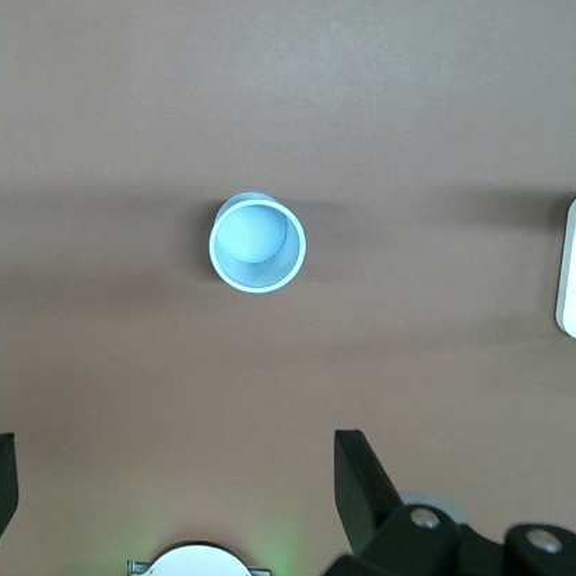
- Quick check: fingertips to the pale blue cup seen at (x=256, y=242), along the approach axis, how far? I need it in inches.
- 17.1 in or so.
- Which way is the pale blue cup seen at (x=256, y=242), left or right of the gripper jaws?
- Easy: right.
